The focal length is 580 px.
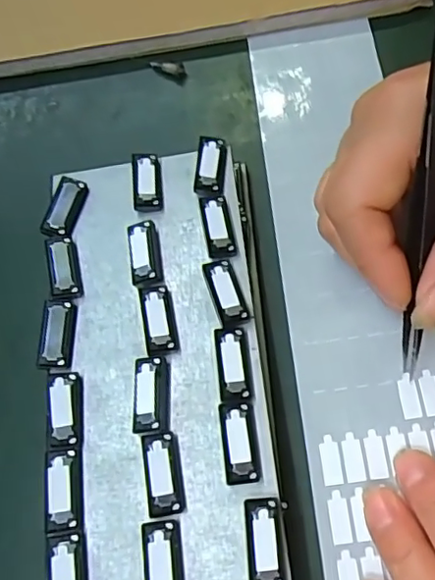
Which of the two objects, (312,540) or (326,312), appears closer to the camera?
(312,540)

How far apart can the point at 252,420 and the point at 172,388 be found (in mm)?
33

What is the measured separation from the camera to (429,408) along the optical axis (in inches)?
8.35

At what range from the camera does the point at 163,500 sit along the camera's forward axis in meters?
0.195

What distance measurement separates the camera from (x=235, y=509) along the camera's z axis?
0.194 m

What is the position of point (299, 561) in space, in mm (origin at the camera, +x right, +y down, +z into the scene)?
(28, 93, 200)

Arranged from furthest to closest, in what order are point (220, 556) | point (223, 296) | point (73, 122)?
1. point (73, 122)
2. point (223, 296)
3. point (220, 556)

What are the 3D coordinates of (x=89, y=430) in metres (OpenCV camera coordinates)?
(-0.046, 0.050, 0.214)

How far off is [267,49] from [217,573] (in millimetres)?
239

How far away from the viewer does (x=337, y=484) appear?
0.208 meters

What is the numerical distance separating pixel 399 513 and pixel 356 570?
2.6 centimetres

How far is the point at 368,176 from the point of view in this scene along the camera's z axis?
0.180 meters

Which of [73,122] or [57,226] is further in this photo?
[73,122]

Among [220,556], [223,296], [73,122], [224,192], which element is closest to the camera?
[220,556]

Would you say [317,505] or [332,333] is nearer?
[317,505]

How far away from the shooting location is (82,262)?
0.241 m

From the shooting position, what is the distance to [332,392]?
22.1 cm

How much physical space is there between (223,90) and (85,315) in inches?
5.55

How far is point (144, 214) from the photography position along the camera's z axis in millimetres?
243

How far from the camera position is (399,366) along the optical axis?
21.9cm

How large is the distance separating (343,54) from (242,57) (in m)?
0.052

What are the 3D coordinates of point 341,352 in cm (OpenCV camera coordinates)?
(4.9, 2.5, 22.6)

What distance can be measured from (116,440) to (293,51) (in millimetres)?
206
